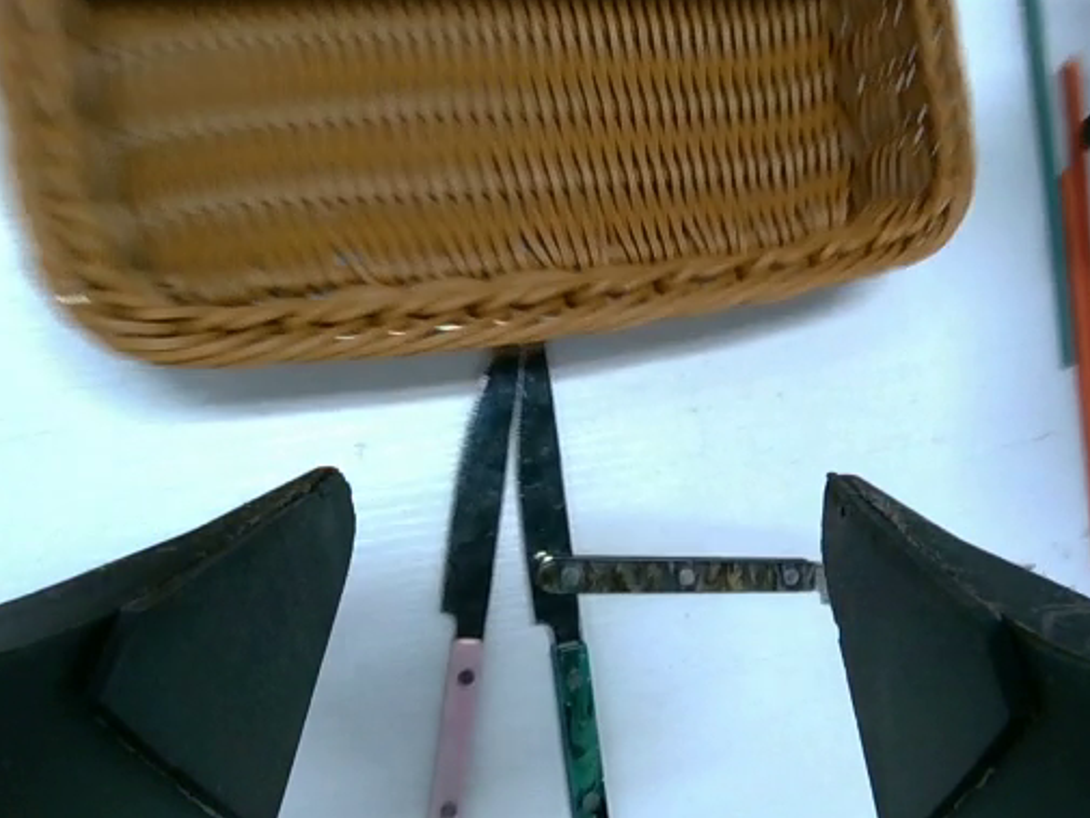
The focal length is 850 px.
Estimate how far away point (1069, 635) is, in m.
0.077
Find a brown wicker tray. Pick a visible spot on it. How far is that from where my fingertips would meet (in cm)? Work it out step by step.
Where the fingertips would meet: pixel (583, 490), depth ≈ 14.9 cm
Brown wicker tray: pixel (339, 111), depth ≈ 27.8 cm
Forward = object depth − fingertip depth = 27.8 − 14.9 = 12.9 cm
Right of the fingertips ≈ -8.5 cm
Down from the fingertips ≈ -11.0 cm
Distance = √(forward² + right² + down²) = √(12.9² + (-8.5)² + (-11.0)²) = 19.0 cm
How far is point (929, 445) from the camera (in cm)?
36.6
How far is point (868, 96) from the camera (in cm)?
32.6
